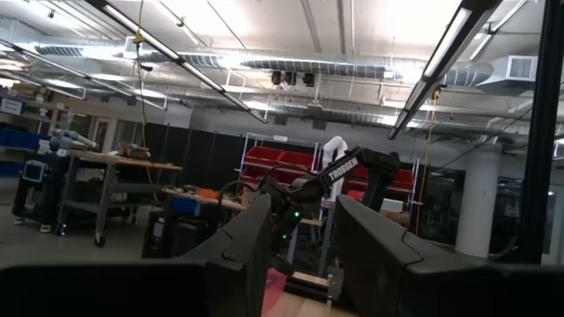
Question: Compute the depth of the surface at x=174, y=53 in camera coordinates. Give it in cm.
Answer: 363.8 centimeters

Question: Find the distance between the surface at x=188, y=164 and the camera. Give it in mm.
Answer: 4437 millimeters

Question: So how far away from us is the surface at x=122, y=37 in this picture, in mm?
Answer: 4152 millimeters

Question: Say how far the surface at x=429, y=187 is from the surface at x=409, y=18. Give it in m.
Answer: 2.926 meters

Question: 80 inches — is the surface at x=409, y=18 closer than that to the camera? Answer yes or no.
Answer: no

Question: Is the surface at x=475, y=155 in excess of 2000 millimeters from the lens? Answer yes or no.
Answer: yes

